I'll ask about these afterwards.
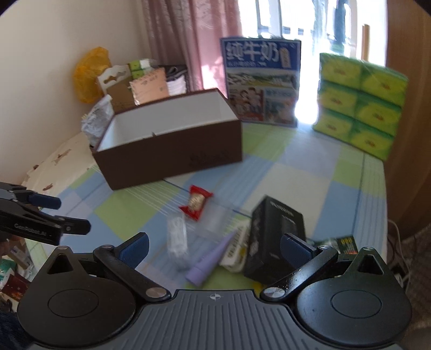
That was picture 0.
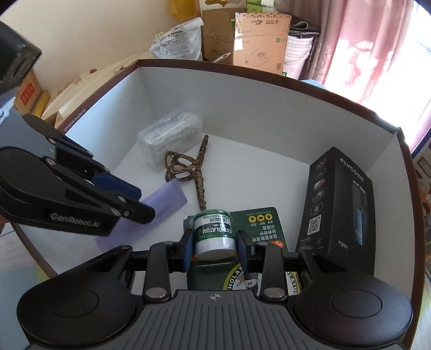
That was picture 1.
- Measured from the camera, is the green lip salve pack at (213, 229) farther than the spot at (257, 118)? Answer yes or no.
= no
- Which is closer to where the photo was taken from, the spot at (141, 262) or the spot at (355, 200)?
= spot at (141, 262)
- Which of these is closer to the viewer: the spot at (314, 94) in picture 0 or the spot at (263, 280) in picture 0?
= spot at (263, 280) in picture 0
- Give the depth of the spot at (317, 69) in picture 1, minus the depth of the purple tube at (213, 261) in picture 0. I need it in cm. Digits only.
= 77.7
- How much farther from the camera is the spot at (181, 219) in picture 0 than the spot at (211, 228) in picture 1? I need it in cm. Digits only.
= 19.2
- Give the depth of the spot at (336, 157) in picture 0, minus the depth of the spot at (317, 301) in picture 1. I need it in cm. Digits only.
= 41.2
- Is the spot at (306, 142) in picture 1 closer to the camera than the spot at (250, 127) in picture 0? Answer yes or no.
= yes
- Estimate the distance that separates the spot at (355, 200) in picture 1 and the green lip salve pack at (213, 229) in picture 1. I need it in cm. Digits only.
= 14.2
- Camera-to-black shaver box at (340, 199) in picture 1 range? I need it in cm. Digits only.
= 15.3
